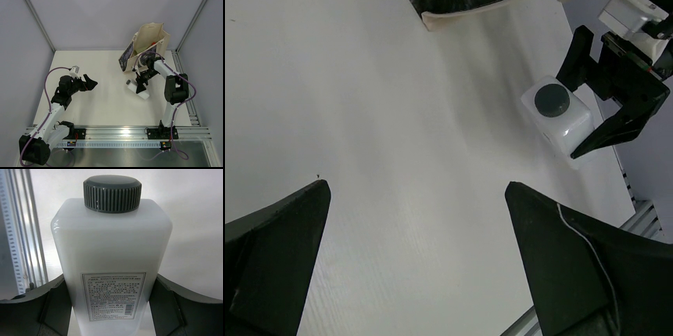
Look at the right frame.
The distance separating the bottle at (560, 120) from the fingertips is 26.5 centimetres.
